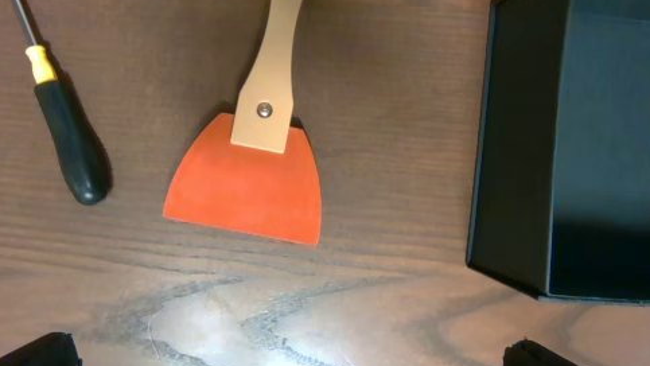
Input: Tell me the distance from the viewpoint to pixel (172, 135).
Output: Somewhere near 273 mm.
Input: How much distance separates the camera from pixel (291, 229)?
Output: Close to 273 mm.
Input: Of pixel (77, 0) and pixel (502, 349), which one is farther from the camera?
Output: Farther: pixel (502, 349)
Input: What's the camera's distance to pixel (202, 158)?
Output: Close to 264 mm.
